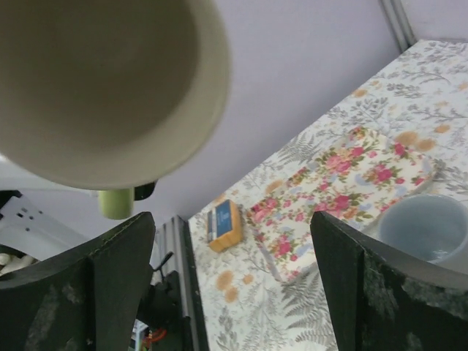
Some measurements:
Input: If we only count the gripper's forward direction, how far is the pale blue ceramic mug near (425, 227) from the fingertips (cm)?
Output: Around 10.0 centimetres forward.
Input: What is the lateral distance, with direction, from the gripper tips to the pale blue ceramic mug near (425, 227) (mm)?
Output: It comes to 212 millimetres to the right.
